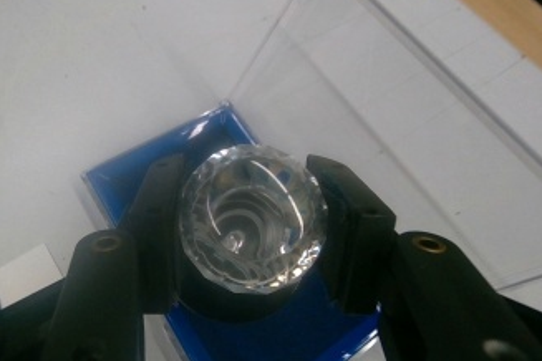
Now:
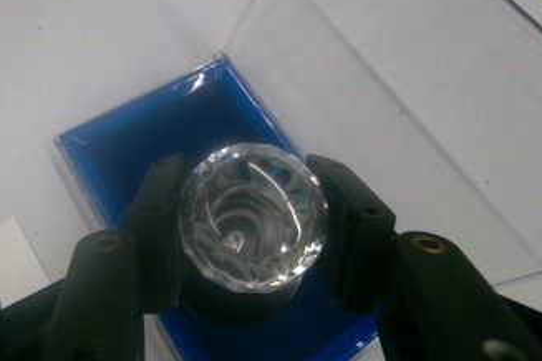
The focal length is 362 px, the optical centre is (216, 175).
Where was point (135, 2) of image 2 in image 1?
[149, 52]
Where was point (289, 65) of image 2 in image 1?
[284, 109]
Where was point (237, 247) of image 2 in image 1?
moved
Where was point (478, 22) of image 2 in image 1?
[449, 71]
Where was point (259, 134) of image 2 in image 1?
hidden
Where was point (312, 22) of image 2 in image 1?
[304, 71]
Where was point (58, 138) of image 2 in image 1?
[85, 174]
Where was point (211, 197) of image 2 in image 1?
moved
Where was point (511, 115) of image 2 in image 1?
[478, 154]
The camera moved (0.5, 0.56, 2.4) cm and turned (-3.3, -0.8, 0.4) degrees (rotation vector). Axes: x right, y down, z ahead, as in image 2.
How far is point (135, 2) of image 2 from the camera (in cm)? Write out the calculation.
Match in image 1: (149, 52)
Lens distortion: small
With the camera's turn undone = (149, 52) rotated by (3.3, 0.8, -0.4) degrees = (152, 29)
Disparity in y = 29 − 2 = 27 px
Pixels from centre = 29 − 175 = -146 px
Depth = (focal length × move down − pixels from centre × move ahead) / disparity = (362 × 0.56 − (-146) × 2.4) / 27 = (202.72 − (-350.4)) / 27 = 553.12 / 27 = 20.5 cm
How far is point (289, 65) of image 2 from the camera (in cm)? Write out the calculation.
Match in image 1: (284, 109)
Lens distortion: small
With the camera's turn undone = (284, 109) rotated by (3.3, 0.8, -0.4) degrees = (290, 86)
Disparity in y = 86 − 65 = 21 px
Pixels from centre = 86 − 175 = -89 px
Depth = (focal length × move down − pixels from centre × move ahead) / disparity = (362 × 0.56 − (-89) × 2.4) / 21 = (202.72 − (-213.6)) / 21 = 416.32 / 21 = 19.8 cm
